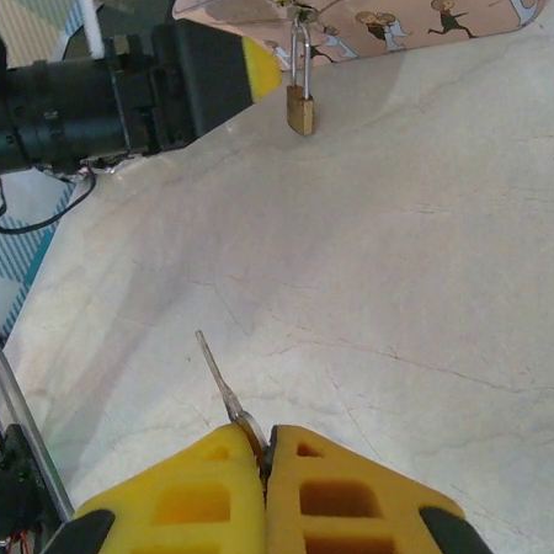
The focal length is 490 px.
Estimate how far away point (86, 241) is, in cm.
57.2
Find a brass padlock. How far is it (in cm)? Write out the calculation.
Location: (299, 94)
Opposite edges: (300, 19), (300, 133)
Span in the image = 133 - 19 = 114 px
Real span ≈ 7.3 cm
Distance = focal length × real span / span in the image = 490 × 7.3 / 114 = 31.4 cm
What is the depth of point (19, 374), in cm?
59.8
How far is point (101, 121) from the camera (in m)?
0.251
